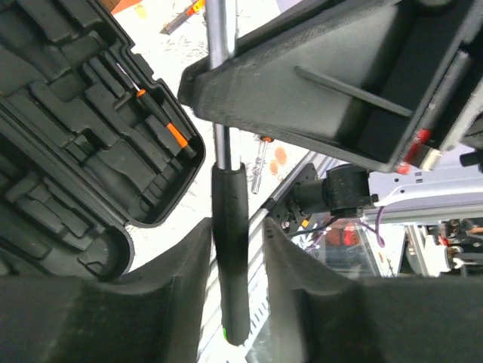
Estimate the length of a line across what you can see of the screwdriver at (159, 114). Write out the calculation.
Physical span ~ 12.6 cm
Edge pixels: (117, 65), (194, 155)
Span in the image = sqrt((194 - 117)**2 + (155 - 65)**2) = 118 px
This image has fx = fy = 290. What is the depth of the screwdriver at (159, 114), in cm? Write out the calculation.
Depth = focal length * physical span / span in the image = 290 * 12.6 / 118 = 31.0 cm
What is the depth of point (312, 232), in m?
0.593
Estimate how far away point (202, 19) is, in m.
0.452
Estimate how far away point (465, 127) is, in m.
0.114
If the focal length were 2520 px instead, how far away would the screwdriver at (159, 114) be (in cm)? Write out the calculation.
Depth = focal length * physical span / span in the image = 2520 * 12.6 / 118 = 269.1 cm
